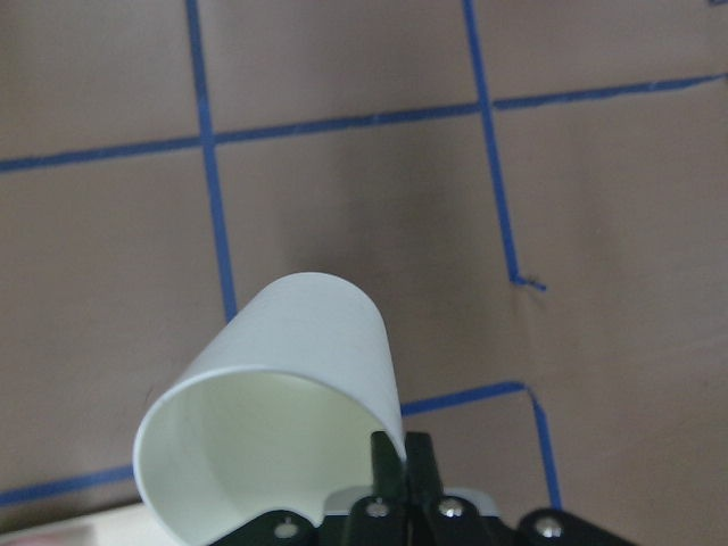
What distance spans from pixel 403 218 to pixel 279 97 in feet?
0.48

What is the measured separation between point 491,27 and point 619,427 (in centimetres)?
37.2

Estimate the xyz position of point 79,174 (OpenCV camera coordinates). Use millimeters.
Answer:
(-226, -79, 415)

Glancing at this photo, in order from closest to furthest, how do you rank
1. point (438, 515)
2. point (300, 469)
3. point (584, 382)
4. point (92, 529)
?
point (438, 515), point (300, 469), point (92, 529), point (584, 382)

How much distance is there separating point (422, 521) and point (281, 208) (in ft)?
1.13

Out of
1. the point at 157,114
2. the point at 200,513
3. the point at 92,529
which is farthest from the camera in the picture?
the point at 157,114

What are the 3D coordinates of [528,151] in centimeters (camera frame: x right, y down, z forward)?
(14.4, -11.0, 47.1)

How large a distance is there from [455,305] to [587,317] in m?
0.12

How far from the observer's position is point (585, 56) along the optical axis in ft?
1.60

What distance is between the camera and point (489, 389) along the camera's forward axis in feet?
1.46

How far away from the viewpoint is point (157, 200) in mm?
421

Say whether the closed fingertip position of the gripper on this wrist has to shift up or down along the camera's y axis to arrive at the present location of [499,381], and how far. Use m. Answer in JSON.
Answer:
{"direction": "down", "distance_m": 0.032}

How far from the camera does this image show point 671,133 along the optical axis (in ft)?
1.62

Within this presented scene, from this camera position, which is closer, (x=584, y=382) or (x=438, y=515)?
(x=438, y=515)

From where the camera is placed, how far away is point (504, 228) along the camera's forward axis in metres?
0.46

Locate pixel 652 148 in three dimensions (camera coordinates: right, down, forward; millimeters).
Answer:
(265, -118, 489)

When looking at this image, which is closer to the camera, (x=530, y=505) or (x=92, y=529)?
(x=92, y=529)

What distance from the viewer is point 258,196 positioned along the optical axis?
0.43 metres

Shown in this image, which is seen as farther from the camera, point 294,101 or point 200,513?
point 294,101

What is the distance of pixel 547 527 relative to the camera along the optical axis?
0.10 m

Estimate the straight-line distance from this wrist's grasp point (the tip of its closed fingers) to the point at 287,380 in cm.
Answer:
6.8

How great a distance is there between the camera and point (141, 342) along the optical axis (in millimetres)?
408

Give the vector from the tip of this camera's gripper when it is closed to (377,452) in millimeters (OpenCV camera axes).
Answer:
(-10, -9, -15)

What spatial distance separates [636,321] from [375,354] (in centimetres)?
38.5

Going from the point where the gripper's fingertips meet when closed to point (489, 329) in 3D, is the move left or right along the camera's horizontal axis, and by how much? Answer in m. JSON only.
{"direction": "right", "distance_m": 0.092}

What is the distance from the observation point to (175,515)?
149 mm

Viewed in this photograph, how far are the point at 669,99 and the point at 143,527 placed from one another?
583 mm
